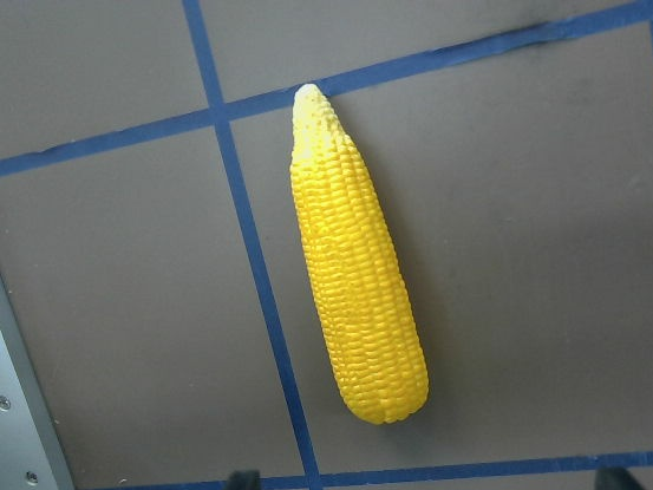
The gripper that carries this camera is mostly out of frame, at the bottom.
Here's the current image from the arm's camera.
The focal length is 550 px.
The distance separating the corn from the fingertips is 13 centimeters.
